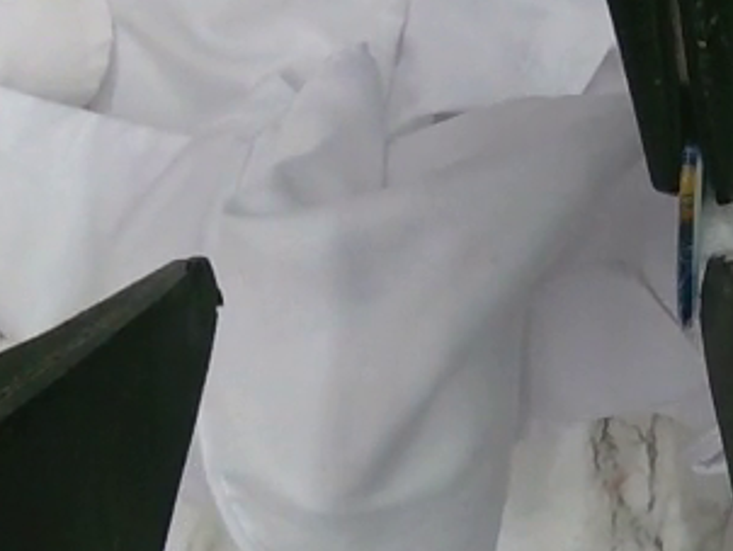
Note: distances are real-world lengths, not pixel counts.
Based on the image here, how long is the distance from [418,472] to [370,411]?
23 millimetres

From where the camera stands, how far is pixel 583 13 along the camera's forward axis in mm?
394

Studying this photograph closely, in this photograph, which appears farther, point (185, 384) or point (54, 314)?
point (54, 314)

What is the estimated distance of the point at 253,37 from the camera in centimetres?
41.4

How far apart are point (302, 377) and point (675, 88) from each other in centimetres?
12.9

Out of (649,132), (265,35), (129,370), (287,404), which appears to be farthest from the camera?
(265,35)

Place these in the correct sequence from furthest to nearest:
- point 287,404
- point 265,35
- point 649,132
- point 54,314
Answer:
1. point 54,314
2. point 265,35
3. point 287,404
4. point 649,132

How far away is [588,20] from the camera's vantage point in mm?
394

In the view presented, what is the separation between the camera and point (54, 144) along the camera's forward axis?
0.44 m

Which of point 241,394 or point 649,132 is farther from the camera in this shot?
point 241,394

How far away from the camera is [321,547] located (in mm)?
255

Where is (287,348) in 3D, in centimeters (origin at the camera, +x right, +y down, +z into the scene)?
(-1.8, 1.7, 23.8)

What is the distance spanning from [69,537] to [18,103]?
1.213 feet

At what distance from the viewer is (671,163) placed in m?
0.15

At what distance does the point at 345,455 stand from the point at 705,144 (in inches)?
4.93

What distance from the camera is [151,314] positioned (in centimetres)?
13.0

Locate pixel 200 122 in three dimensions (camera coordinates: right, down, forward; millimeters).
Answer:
(-72, -68, 427)

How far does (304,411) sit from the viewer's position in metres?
0.24

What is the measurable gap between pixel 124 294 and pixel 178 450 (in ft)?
0.08

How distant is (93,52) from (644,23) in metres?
0.36

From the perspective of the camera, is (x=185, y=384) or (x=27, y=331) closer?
(x=185, y=384)

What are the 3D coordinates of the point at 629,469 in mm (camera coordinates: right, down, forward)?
(111, 82, 402)

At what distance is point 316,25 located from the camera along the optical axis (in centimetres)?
40.6
